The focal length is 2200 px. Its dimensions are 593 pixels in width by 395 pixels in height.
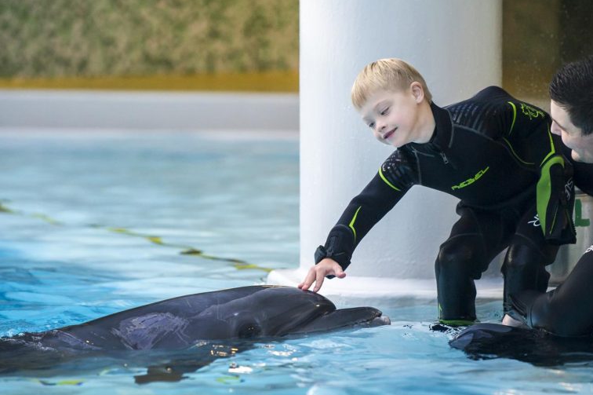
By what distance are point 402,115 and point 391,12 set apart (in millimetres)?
1722

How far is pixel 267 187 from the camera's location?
18.9m

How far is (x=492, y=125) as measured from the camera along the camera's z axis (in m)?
7.96

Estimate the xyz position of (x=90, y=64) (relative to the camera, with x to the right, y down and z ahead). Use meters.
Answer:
(-2.95, -1.90, 31.52)

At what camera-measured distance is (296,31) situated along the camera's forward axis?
31606 millimetres

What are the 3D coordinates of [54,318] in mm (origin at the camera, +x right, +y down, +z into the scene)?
(-1023, 511, 9304)

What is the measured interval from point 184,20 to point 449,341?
79.4 feet

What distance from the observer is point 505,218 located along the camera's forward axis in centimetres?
837

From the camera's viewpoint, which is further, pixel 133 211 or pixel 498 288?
pixel 133 211

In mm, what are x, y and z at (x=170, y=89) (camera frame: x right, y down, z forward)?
(-1800, -1536, 31464)

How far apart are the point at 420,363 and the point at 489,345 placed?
9.4 inches

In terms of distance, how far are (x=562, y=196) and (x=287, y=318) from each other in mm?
1129

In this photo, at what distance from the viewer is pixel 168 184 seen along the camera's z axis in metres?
19.3

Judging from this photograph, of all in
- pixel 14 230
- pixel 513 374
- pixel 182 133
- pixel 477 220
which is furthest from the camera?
pixel 182 133

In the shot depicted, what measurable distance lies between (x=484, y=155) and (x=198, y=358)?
4.96ft

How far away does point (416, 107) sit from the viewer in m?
7.82

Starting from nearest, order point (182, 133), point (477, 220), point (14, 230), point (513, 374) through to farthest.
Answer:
1. point (513, 374)
2. point (477, 220)
3. point (14, 230)
4. point (182, 133)

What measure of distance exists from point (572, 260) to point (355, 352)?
7.61 feet

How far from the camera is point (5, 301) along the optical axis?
10163mm

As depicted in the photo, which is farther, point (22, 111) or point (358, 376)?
point (22, 111)

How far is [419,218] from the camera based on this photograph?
944cm

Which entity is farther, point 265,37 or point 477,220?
point 265,37

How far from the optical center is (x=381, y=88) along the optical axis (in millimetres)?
7574
